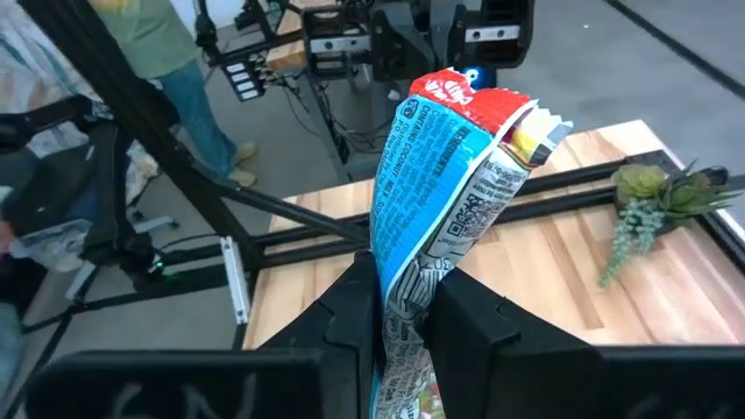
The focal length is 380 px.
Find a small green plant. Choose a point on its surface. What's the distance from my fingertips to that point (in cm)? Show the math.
Where the fingertips would meet: pixel (407, 272), depth ≈ 10.9 cm
Small green plant: pixel (660, 198), depth ≈ 50.6 cm
Ahead = object depth − fingertip depth = 50.6 − 10.9 = 39.7 cm
Right of the fingertips ≈ 38.0 cm
Down from the fingertips ≈ -3.1 cm
Total distance = √(ahead² + right² + down²) = √(39.7² + 38.0² + (-3.1)²) = 55.0 cm
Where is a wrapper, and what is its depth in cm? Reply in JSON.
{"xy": [472, 139], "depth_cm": 7.0}
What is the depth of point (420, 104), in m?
0.079
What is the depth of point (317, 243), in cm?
72.6
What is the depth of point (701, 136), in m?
1.690
